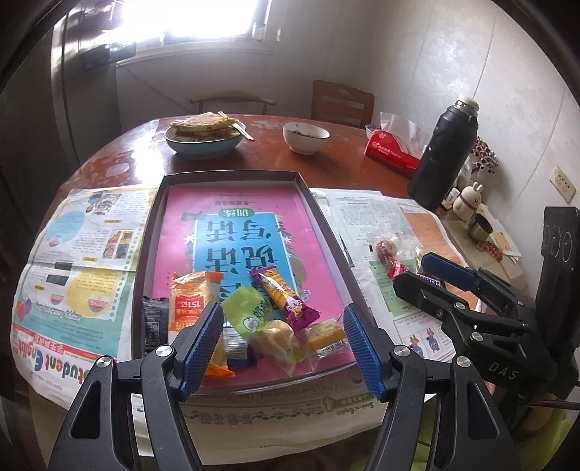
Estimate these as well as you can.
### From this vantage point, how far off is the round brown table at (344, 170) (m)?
Around 0.500 m.

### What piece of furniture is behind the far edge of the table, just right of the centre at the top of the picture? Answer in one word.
Chair

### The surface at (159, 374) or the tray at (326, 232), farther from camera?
The tray at (326, 232).

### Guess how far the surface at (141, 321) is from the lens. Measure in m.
Around 0.176 m.

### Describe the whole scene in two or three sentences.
A round, glossy brown table partly covered with printed paper stands in a room with pale walls and a bright window. On it are a tray of packaged items, a bowl piled with flat tan food, a white bowl and a tall black bottle. Black robot grippers reach in from the bottom and the right, and wooden chairs stand behind the table.

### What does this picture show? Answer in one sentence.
A robot's black grippers are in front of a round brown table, where a dark-rimmed tray with a pink base holds several packaged items.

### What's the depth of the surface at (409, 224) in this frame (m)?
Around 0.397 m.

